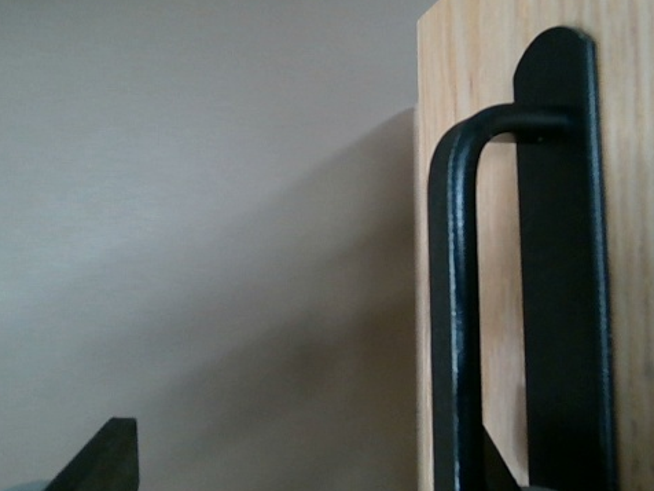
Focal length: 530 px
Q1. What side-to-side motion aligns the claw with the handle at (455, 336)? Give it in millimeters. A rough figure will do.
A1. 39mm to the right

Q2. I'm the arm. In my wrist camera, how far is the handle at (455, 336) above or below where I'm pointing? Give it in millimeters. A rough figure will do.
A2. 38mm up

